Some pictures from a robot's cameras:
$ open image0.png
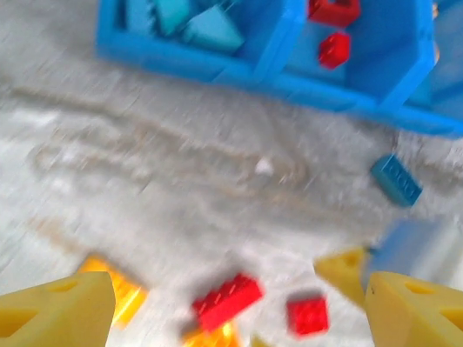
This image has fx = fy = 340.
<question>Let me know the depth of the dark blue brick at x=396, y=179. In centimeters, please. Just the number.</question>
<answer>41.6</answer>
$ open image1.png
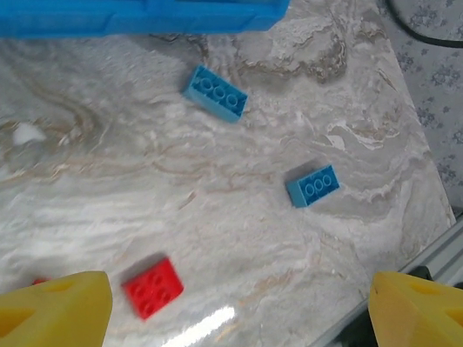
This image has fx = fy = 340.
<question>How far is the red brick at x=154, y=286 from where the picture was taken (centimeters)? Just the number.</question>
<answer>28.6</answer>
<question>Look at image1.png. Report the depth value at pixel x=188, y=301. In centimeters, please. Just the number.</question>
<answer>31.7</answer>
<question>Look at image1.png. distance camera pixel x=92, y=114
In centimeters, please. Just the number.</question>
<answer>30.3</answer>
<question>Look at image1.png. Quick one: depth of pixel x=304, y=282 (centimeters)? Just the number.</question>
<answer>39.1</answer>
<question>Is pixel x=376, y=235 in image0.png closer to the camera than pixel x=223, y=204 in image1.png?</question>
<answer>No</answer>
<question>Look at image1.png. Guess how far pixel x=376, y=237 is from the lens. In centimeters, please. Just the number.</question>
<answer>47.0</answer>
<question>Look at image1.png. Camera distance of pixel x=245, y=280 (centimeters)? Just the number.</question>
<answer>35.1</answer>
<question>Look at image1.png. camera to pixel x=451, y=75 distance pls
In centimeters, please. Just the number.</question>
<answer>59.6</answer>
